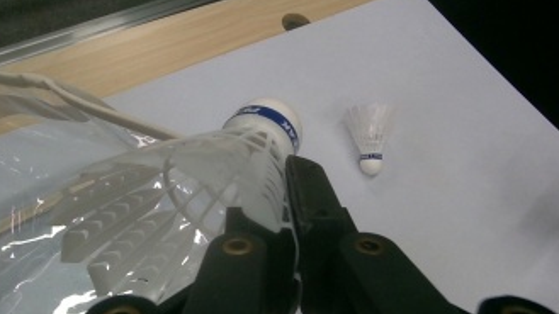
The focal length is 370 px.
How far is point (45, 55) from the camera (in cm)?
43.4
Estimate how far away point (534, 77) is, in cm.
68.4
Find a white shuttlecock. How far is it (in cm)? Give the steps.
Position in the image: (367, 117)
Edge pixels: (360, 163), (371, 104)
Span in pixels = sqrt((371 - 360)**2 + (163 - 104)**2) = 60 px
True span ~ 7.0 cm
Depth = focal length * true span / span in pixels = 370 * 7.0 / 60 = 43.2 cm
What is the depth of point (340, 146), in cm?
45.7
